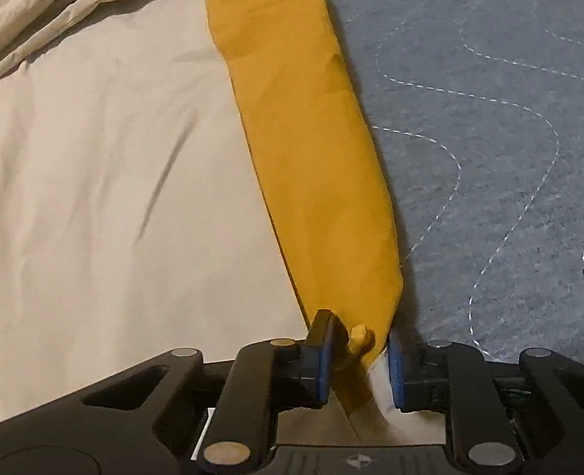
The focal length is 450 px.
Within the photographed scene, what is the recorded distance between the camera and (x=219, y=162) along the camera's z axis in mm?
197

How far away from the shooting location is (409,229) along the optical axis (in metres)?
0.174

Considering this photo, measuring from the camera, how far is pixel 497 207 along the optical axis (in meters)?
0.167

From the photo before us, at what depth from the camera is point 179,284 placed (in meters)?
0.177

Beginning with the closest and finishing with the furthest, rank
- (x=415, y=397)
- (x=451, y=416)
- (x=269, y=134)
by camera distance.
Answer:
(x=451, y=416), (x=415, y=397), (x=269, y=134)

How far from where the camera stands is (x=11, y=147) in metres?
0.265

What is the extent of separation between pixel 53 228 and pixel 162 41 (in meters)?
0.137

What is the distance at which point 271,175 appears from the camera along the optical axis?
182 mm

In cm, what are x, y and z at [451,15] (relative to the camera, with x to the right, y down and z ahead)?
(8.8, -12.8, 22.3)

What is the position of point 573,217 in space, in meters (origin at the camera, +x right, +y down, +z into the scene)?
(0.113, -0.007, 0.155)

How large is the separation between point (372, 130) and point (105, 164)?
0.139 m

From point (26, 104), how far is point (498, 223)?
0.325 m

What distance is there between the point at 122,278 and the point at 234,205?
6.0cm

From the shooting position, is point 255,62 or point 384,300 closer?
point 384,300

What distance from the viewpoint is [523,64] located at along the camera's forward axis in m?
0.195

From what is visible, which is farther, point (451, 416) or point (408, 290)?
point (408, 290)

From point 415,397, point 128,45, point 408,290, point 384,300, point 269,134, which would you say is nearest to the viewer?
point 415,397

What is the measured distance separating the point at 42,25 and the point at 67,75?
9.8 cm

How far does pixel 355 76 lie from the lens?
0.710 feet

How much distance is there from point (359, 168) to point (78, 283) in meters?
0.140

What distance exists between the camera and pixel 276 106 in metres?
0.196

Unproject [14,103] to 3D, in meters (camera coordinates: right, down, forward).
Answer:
(-0.224, -0.100, 0.295)

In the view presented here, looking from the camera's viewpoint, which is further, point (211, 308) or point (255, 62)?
point (255, 62)
